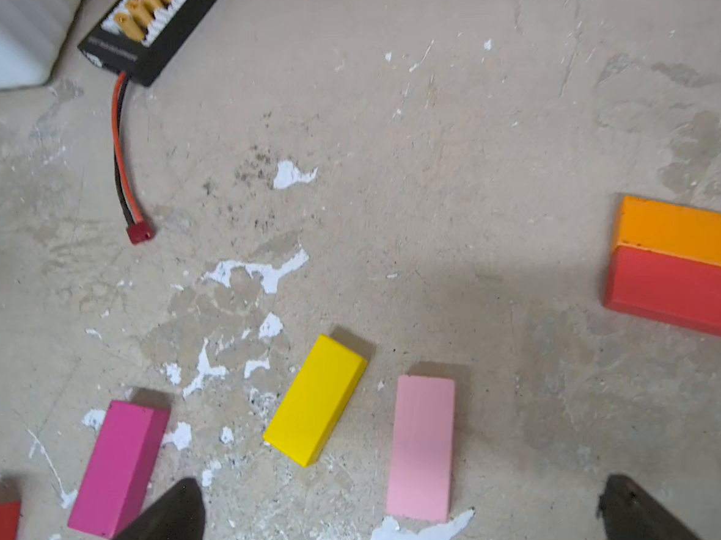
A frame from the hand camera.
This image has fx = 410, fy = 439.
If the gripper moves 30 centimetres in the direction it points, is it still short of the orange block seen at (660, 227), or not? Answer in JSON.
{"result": false}
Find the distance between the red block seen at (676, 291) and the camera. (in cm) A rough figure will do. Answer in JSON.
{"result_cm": 21}
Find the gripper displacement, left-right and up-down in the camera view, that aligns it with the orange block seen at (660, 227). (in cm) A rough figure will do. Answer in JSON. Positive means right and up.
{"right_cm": 14, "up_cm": 1}
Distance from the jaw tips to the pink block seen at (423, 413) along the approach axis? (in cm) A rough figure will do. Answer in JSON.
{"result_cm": 9}
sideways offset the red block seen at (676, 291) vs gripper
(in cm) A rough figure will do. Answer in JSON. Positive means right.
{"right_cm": 14}
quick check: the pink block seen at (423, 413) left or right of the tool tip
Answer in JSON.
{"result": "right"}
